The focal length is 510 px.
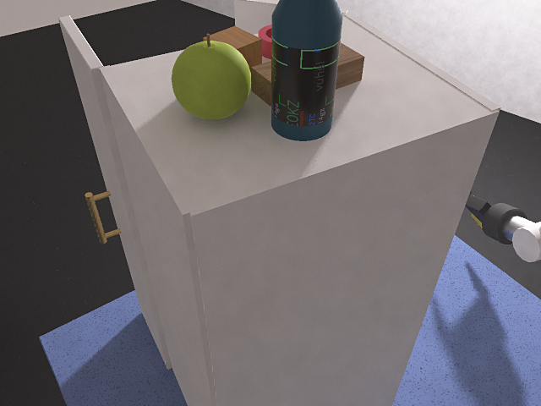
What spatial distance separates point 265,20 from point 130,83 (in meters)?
0.243

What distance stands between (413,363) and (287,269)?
588 millimetres

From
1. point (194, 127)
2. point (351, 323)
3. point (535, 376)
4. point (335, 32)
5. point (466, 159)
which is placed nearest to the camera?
point (335, 32)

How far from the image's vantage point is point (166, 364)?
0.906 meters

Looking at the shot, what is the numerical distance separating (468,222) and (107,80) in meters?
2.265

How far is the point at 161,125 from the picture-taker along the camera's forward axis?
44.0 centimetres

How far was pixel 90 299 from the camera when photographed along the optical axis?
6.904 ft

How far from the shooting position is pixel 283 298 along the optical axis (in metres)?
0.482

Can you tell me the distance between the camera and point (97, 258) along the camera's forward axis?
2.268 m

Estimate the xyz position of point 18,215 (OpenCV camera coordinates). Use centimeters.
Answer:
(-123.1, 6.0, 246.8)

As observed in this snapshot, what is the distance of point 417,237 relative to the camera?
0.532 m

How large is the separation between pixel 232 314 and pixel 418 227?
21.1 cm

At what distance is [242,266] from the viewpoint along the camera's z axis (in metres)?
0.420

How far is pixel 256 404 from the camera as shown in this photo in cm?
59.8

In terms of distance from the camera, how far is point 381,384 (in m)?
0.762

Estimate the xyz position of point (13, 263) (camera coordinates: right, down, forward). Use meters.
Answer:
(-1.138, 0.268, 2.243)

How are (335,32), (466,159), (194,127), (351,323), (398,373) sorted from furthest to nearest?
(398,373)
(351,323)
(466,159)
(194,127)
(335,32)

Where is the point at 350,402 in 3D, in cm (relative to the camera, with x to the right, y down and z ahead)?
(11.8, 29.3, 74.5)

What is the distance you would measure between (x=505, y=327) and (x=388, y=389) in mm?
343

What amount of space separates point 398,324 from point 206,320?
30.8cm

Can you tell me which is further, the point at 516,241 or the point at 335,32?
the point at 516,241

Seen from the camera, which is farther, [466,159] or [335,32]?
[466,159]

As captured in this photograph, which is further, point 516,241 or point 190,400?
point 516,241
